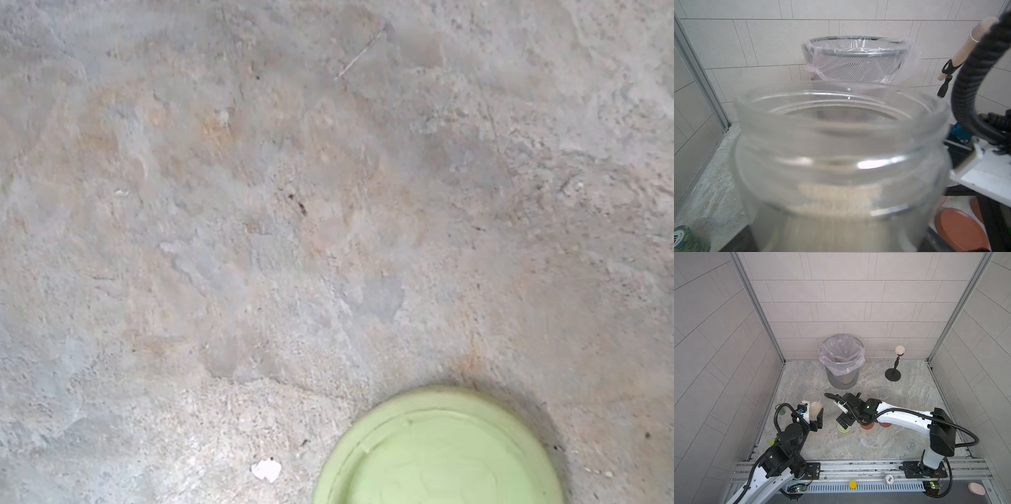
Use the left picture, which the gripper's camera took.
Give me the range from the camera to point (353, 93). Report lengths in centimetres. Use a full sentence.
The range from the camera to point (353, 93) is 23.5 cm.
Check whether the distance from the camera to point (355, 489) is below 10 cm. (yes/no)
no
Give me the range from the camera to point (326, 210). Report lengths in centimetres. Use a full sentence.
From the lens, point (326, 210) is about 23.2 cm away.
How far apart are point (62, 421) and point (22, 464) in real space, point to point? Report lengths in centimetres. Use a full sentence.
Point (62, 421) and point (22, 464) are 1.8 cm apart.
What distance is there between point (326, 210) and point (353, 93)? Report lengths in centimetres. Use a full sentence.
The segment joining point (326, 210) and point (353, 93) has a length of 4.0 cm.
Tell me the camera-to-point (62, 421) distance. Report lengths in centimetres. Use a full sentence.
In this image, the depth of point (62, 421) is roughly 24.3 cm.
